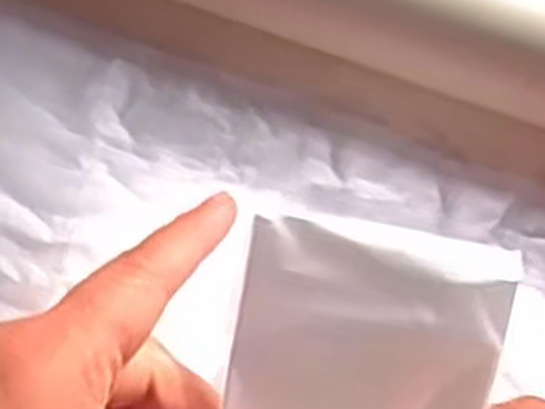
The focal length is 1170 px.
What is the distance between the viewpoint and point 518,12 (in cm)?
34.1

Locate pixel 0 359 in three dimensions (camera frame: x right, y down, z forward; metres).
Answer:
(-0.059, 0.034, 0.249)

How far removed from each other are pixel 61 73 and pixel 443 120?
0.115m

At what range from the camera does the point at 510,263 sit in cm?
29.4

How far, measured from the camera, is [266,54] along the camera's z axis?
0.356 metres

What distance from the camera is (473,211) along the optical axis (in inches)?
13.71

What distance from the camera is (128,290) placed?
0.877 ft

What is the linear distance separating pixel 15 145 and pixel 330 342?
11.1 centimetres

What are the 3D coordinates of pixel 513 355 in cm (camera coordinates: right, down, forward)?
(6.5, 4.2, 33.1)

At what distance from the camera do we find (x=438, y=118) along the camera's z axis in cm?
35.8

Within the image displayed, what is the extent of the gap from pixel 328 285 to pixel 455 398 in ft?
0.141

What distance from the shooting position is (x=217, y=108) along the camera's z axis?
0.347 m

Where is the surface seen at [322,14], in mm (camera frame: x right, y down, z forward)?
(14, -55, 345)

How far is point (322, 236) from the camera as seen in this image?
0.931 ft

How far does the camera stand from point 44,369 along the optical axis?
0.816 feet
